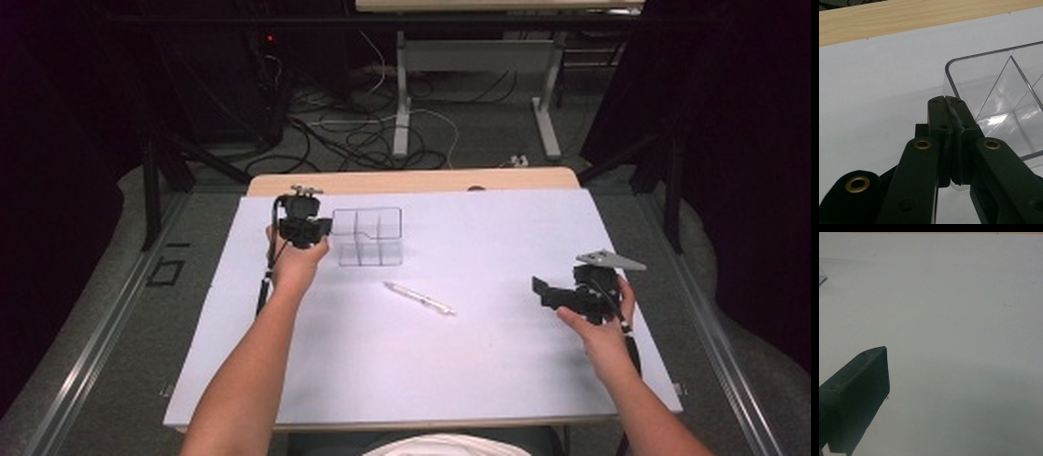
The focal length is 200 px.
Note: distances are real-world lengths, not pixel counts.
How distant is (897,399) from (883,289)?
164 millimetres

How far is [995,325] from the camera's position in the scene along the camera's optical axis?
20.7 centimetres

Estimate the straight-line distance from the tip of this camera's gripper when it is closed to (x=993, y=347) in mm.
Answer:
89

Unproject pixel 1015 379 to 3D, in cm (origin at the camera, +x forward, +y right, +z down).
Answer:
(16.7, 7.3, 3.0)

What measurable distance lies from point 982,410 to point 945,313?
0.385 feet

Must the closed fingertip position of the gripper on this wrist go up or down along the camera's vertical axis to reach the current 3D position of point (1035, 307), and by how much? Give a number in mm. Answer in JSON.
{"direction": "up", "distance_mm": 47}

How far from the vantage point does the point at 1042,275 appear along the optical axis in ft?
0.79

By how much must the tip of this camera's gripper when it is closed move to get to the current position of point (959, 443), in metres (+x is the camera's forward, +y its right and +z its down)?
(0.035, 0.000, 0.066)

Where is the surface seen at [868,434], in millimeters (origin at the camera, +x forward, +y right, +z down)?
(164, -48, 70)

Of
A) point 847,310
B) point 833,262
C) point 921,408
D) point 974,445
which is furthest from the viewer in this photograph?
point 833,262

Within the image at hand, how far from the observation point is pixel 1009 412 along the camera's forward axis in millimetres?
152

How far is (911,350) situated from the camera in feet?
0.68

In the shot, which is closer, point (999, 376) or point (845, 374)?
point (845, 374)

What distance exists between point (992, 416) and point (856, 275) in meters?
0.28

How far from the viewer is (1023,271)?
25.2cm

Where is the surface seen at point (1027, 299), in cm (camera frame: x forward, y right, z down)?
(22.1, 11.1, -5.1)

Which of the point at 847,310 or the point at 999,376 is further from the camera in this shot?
the point at 847,310

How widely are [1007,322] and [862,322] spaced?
16.5 cm

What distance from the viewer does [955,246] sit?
31.9 centimetres

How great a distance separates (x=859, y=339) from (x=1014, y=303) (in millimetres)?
177

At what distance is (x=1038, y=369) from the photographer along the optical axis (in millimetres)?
168

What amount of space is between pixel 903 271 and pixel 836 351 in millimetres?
148

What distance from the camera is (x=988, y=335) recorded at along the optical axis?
201mm

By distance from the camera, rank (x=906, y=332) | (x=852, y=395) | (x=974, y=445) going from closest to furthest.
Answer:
(x=852, y=395), (x=974, y=445), (x=906, y=332)

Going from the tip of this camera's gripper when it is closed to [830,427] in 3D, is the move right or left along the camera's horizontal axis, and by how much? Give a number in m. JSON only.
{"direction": "left", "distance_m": 0.052}

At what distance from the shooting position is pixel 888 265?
0.32m

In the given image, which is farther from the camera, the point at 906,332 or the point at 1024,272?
the point at 1024,272
